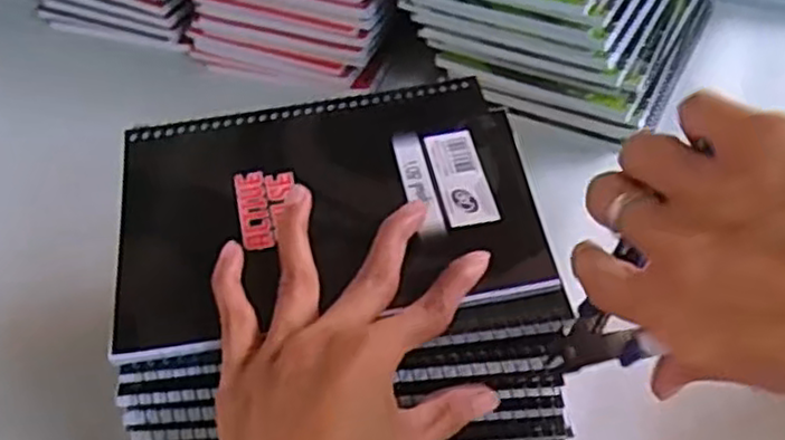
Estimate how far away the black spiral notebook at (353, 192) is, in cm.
38.4
